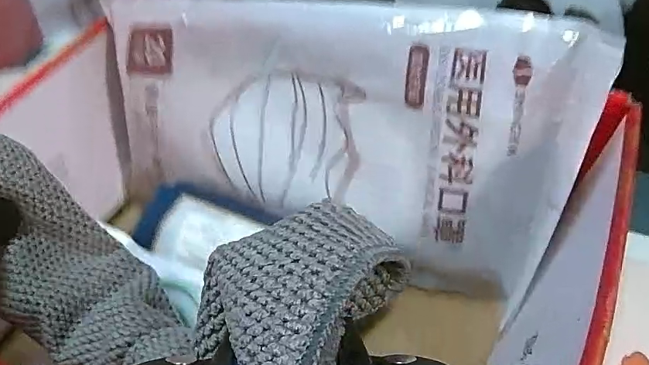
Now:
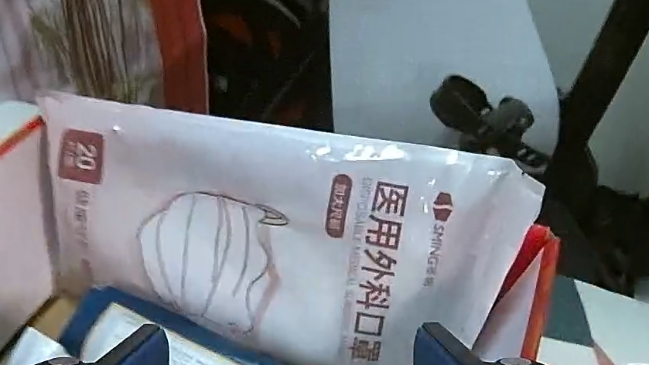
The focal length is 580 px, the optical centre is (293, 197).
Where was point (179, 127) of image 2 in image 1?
[250, 9]
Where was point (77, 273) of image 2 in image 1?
[148, 172]
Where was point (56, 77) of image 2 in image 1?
hidden
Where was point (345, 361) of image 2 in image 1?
[429, 244]
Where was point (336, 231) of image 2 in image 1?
[416, 102]
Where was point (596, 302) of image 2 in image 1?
out of view
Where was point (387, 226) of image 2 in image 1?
[468, 93]
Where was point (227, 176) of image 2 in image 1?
[301, 55]
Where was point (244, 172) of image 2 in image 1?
[318, 49]
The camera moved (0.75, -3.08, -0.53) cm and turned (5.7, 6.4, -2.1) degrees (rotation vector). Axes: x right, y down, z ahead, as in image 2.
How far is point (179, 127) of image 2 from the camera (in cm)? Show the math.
Same point in image 1: (250, 9)
Lens distortion: too large to triangulate
Depth ≈ 28.9 cm
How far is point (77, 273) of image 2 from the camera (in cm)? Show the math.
Same point in image 1: (148, 172)
Lens distortion: too large to triangulate
Depth ≈ 33.1 cm
